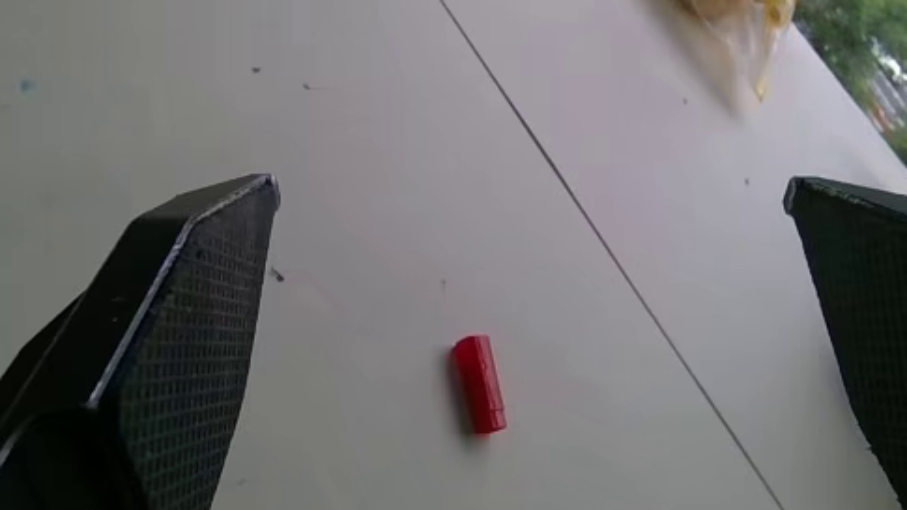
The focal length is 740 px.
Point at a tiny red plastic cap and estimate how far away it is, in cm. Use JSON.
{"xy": [474, 359], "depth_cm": 21.8}
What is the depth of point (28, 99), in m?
0.19
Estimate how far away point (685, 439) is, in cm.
25.7
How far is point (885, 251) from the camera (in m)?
0.08
